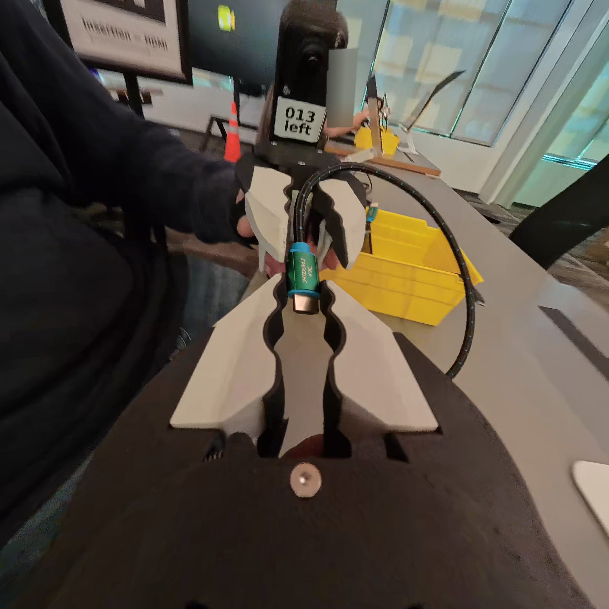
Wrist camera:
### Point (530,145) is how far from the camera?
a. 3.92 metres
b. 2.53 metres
a

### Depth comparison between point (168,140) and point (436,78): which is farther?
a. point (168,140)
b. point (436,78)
b

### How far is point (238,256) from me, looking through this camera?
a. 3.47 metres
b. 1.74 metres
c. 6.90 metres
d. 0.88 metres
b

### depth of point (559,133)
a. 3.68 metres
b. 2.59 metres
a

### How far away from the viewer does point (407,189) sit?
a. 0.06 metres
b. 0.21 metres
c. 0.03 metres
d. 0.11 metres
b

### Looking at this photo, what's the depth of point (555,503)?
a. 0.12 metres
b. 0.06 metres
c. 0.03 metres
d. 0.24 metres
d

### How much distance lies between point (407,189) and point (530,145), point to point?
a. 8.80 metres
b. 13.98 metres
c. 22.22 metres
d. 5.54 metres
d

